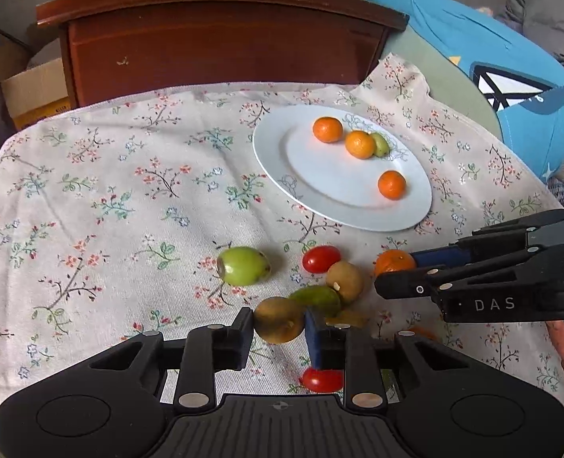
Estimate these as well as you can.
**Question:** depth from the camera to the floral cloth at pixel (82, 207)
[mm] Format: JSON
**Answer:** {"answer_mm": 217}

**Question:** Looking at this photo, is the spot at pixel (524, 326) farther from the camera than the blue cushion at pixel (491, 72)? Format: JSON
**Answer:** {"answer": false}

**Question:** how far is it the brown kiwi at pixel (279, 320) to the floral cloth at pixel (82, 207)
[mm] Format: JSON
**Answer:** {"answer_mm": 200}

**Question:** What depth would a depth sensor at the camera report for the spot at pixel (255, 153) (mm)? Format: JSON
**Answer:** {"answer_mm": 273}

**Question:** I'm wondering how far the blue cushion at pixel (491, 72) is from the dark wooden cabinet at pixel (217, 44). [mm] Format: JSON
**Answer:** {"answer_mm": 343}

